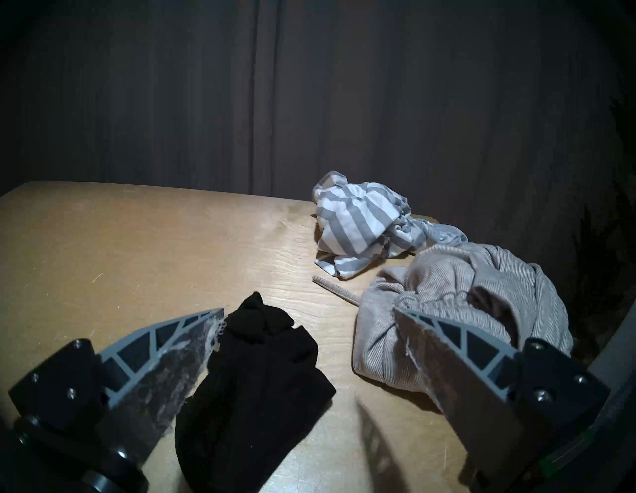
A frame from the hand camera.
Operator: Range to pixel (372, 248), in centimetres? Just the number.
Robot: 31.8
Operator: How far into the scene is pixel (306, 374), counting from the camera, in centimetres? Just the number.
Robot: 15.8
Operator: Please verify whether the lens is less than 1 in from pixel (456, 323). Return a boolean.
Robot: False
